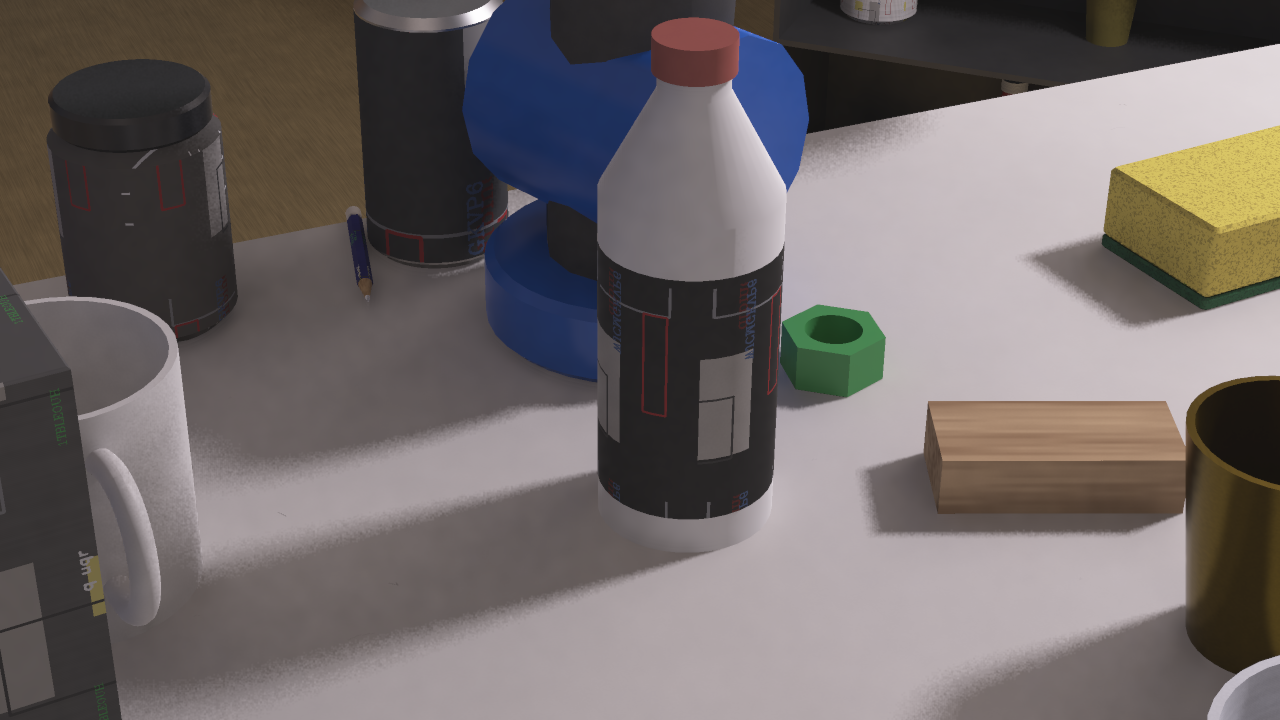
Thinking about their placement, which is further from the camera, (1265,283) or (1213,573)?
(1265,283)

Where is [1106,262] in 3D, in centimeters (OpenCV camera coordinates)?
(21.7, -4.5, 100.4)

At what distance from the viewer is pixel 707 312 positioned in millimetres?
751

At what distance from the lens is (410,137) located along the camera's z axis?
957 mm

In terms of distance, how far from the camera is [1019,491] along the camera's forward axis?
32.34 inches

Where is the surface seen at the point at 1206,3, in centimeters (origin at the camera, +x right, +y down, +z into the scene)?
(62.9, -39.6, 240.2)

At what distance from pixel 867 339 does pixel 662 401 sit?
157 millimetres

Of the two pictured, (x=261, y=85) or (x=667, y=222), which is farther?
(x=261, y=85)

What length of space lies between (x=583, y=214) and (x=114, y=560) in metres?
0.258

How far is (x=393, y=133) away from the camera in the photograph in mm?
959

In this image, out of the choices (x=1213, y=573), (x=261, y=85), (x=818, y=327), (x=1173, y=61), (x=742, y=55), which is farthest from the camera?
(x=261, y=85)

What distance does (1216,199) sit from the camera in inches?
38.19

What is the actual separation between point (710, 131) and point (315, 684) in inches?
9.09

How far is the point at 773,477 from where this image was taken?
2.778 ft

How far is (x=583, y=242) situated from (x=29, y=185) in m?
1.885

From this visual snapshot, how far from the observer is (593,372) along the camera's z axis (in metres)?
0.901

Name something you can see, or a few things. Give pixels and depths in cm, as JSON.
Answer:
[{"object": "pencil", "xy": [359, 251], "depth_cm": 99.3}, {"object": "jar", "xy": [143, 191], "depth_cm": 88.7}]

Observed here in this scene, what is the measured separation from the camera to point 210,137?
35.57 inches
